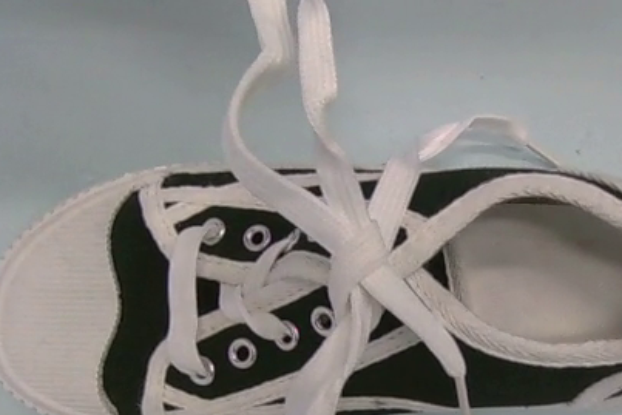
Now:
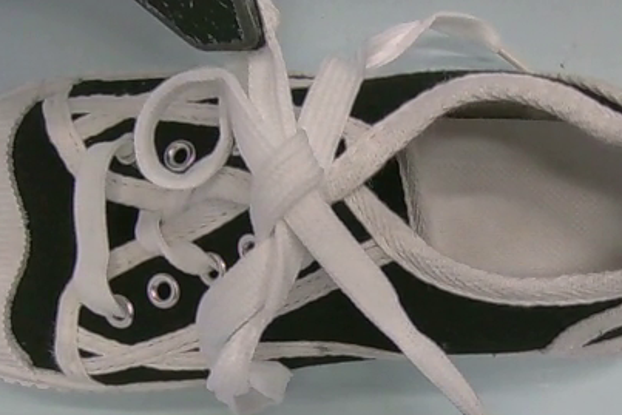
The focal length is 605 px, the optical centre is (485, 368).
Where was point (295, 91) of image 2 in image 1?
[362, 186]
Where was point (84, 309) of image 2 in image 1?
[171, 368]
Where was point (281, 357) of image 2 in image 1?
[343, 410]
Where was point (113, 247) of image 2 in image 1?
[200, 315]
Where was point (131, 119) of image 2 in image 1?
[215, 207]
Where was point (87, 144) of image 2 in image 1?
[177, 228]
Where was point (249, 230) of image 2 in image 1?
[323, 303]
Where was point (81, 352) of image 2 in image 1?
[165, 406]
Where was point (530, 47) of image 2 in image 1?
[549, 136]
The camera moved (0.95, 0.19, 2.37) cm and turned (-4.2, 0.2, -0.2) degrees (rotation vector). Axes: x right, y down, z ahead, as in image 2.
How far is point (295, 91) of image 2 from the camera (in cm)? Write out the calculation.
Same point in image 1: (362, 186)
Lens distortion: small
Corrected for the turn = (362, 186) rotated by (4.2, -0.2, 0.2) degrees = (357, 136)
Shift in x = 357 - 295 = 62 px
Pixels from centre = 357 - 485 = -128 px
Depth = (focal length · move right - pixels from centre · move ahead) / shift = (605 · 0.95 - (-128) · 2.37) / 62 = (574.75 - (-303.36)) / 62 = 878.11 / 62 = 14.2 cm
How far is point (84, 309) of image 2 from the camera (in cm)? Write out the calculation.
Same point in image 1: (171, 368)
Lens distortion: small
Corrected for the turn = (171, 368) rotated by (4.2, -0.2, 0.2) degrees = (168, 322)
Shift in x = 168 - 84 = 84 px
Pixels from centre = 168 - 485 = -317 px
Depth = (focal length · move right - pixels from centre · move ahead) / shift = (605 · 0.95 - (-317) · 2.37) / 84 = (574.75 - (-751.29)) / 84 = 1326.04 / 84 = 15.8 cm
